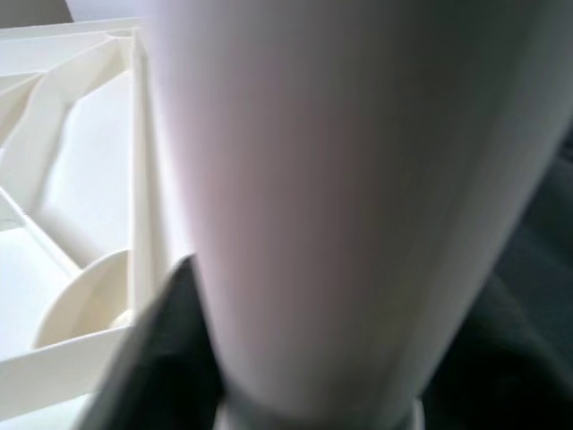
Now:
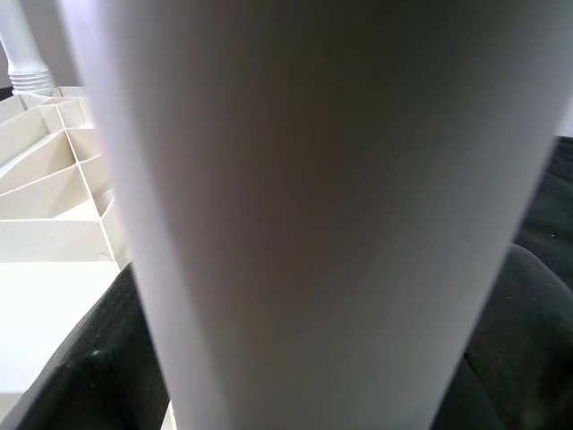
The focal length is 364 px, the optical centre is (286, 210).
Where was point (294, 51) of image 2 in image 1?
out of view
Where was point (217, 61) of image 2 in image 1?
out of view
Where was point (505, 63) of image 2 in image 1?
out of view
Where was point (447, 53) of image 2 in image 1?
out of view
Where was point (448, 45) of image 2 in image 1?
out of view
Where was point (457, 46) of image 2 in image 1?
out of view
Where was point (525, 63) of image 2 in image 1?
out of view
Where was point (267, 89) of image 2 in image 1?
out of view
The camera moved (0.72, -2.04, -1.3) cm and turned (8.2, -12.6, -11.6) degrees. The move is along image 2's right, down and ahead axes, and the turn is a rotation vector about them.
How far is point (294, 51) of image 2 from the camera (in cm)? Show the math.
In image 1: out of view, so can't triangulate
Estimated depth ≈ 4.2 cm
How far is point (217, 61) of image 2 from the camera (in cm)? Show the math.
In image 1: out of view, so can't triangulate
Estimated depth ≈ 4.7 cm
